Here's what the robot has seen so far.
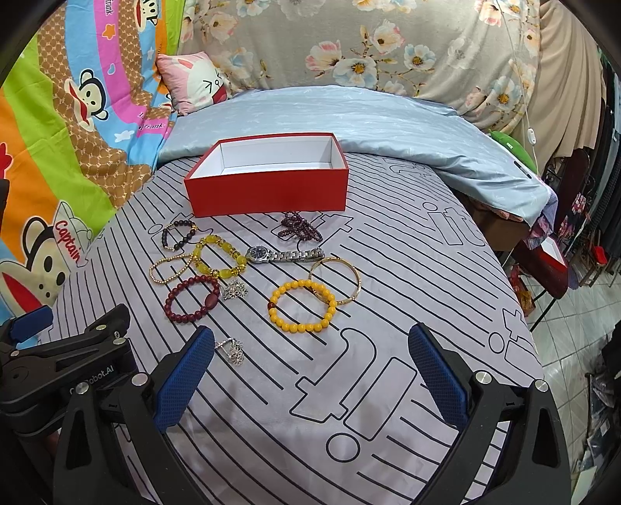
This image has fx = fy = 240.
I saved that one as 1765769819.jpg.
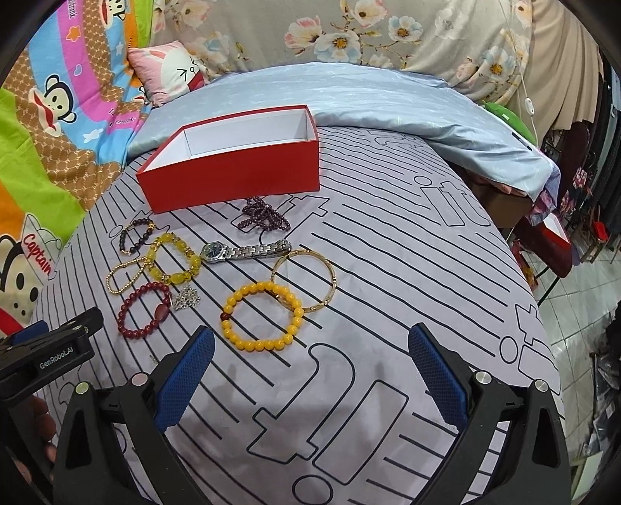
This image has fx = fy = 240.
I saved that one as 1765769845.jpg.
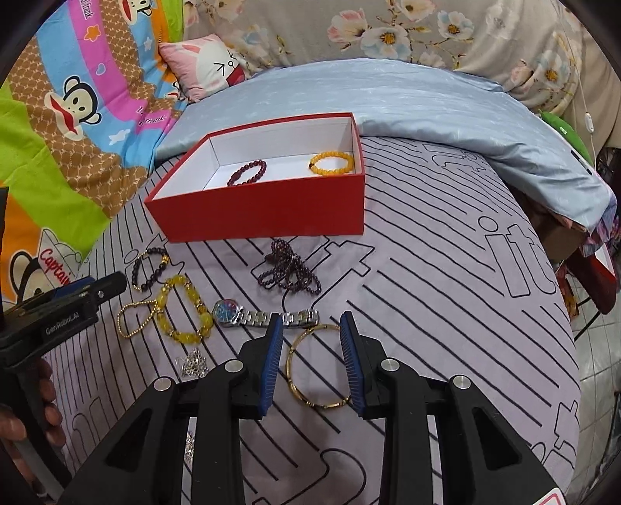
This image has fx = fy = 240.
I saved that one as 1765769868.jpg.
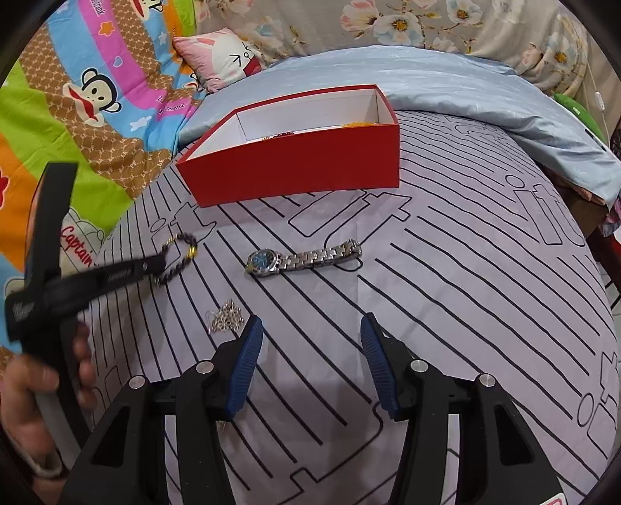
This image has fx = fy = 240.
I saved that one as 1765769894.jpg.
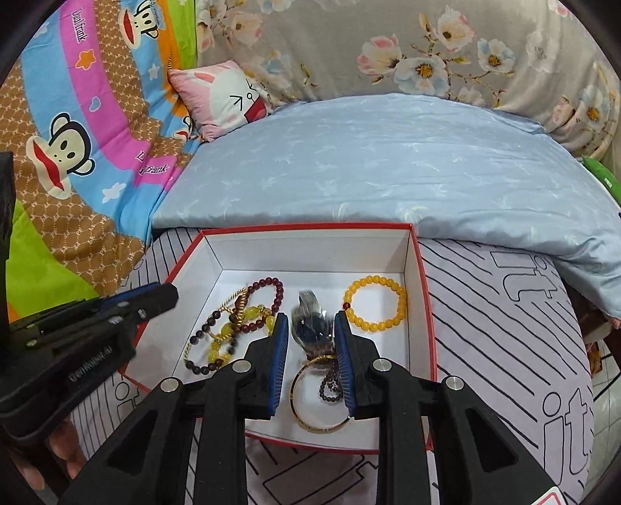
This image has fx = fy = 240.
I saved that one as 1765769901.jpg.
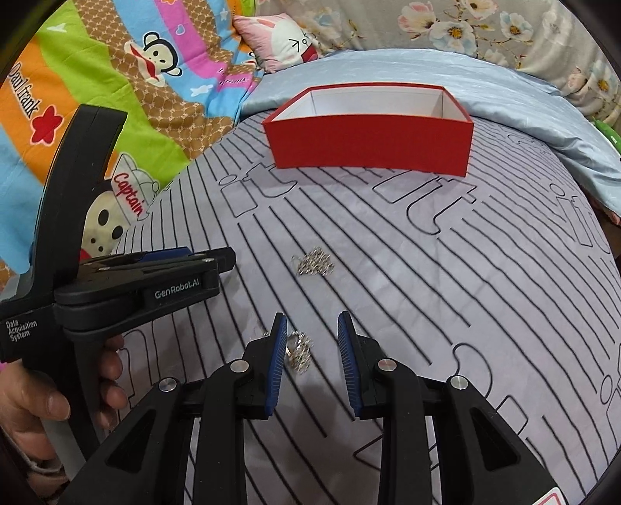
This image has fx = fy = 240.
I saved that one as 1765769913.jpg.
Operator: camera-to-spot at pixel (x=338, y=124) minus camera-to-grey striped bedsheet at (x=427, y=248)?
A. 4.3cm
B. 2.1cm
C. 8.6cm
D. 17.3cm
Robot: A. 4.3cm
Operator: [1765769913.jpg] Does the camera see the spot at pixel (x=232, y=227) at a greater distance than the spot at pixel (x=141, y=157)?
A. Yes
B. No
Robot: B. No
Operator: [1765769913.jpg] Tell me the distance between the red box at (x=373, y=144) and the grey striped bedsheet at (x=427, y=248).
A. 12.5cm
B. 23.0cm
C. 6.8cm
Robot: A. 12.5cm
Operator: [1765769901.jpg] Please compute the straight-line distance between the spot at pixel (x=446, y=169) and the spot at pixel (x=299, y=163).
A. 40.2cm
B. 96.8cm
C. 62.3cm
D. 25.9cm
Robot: D. 25.9cm
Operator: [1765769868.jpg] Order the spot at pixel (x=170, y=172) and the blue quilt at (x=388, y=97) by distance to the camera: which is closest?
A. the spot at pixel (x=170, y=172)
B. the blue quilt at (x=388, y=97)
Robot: A. the spot at pixel (x=170, y=172)
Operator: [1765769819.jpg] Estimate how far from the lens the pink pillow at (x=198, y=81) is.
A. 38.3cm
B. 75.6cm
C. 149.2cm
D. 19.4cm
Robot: B. 75.6cm
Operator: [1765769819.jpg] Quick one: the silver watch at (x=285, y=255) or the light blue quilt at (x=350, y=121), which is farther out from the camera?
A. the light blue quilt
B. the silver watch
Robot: A. the light blue quilt
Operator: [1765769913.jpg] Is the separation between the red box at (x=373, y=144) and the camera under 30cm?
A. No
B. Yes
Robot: B. Yes
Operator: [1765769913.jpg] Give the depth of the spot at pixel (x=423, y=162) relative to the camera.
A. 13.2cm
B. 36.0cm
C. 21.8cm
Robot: C. 21.8cm
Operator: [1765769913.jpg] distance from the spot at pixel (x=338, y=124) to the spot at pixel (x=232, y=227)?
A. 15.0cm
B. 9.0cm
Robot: A. 15.0cm
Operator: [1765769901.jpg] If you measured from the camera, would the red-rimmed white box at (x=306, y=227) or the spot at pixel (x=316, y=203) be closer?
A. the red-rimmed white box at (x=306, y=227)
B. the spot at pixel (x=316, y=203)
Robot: A. the red-rimmed white box at (x=306, y=227)
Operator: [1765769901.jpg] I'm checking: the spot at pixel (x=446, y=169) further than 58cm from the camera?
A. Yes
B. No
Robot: B. No
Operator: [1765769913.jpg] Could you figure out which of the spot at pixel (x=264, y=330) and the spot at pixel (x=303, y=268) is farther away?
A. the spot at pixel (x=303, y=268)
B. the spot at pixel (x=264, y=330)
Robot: A. the spot at pixel (x=303, y=268)
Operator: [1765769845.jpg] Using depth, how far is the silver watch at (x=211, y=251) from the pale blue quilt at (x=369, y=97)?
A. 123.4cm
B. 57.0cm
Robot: B. 57.0cm
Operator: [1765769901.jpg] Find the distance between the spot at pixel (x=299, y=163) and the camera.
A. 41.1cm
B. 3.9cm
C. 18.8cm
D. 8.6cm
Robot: A. 41.1cm
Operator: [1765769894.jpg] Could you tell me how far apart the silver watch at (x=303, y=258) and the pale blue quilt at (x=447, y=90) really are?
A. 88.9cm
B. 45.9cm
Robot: B. 45.9cm
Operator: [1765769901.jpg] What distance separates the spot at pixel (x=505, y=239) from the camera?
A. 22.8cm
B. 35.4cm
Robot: A. 22.8cm
